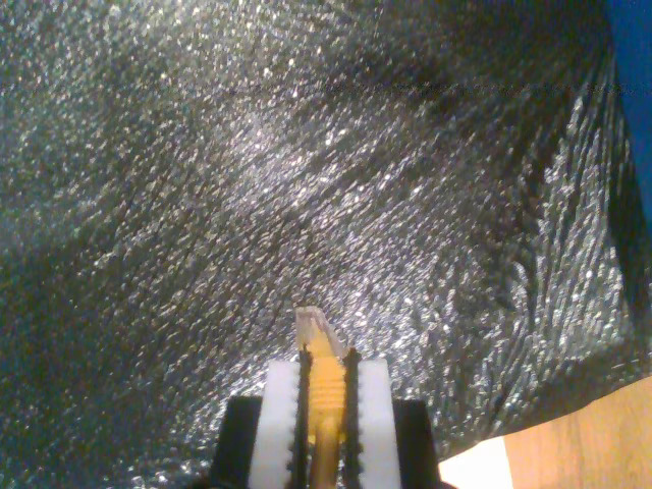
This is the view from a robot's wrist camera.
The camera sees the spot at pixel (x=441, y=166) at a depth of 32.6cm.
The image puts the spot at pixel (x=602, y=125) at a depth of 33.6cm.
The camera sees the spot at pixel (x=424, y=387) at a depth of 33.9cm.
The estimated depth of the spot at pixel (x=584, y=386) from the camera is 35.5cm.
